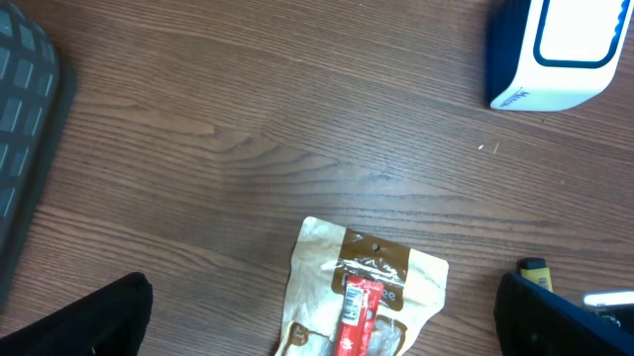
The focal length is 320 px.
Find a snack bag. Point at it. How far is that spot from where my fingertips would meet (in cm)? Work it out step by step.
Where the fingertips would meet: at (316, 292), depth ≈ 9.5 cm
Snack bag: at (344, 260), depth ≈ 31.3 cm
Forward = object depth − fingertip depth = 31.3 − 9.5 = 21.8 cm
Right of the fingertips ≈ 2.5 cm
Down from the fingertips ≈ 4.6 cm
Distance = √(forward² + right² + down²) = √(21.8² + 2.5² + 4.6²) = 22.4 cm
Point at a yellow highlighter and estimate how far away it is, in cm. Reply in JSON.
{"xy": [533, 267], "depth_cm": 32.7}
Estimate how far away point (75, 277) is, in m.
0.32
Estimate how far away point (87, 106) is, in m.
0.33
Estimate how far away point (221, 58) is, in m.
0.34
